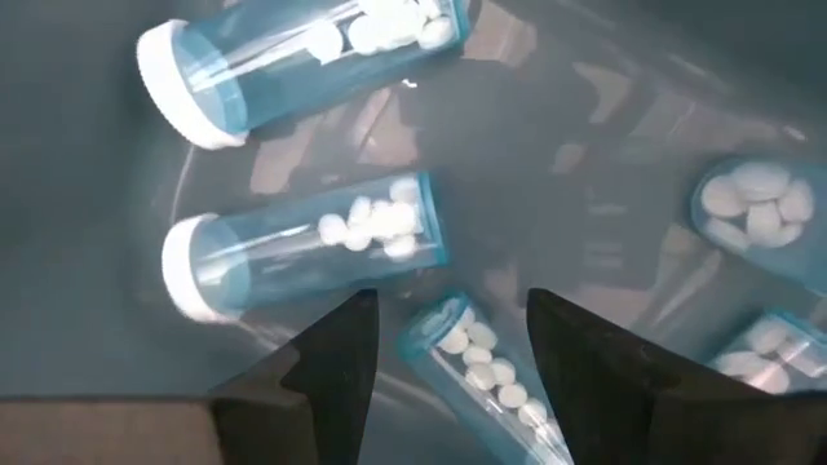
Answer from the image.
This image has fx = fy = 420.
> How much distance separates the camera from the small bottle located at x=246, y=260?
The z-distance from the camera to the small bottle located at x=246, y=260 is 9.6 centimetres.
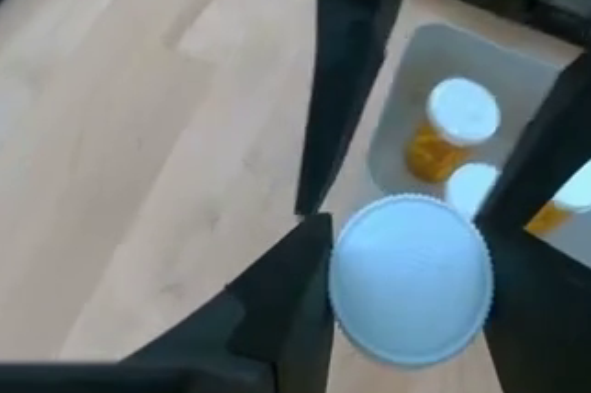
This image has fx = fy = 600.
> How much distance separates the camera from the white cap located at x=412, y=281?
The z-distance from the camera to the white cap located at x=412, y=281 is 9.0 centimetres.
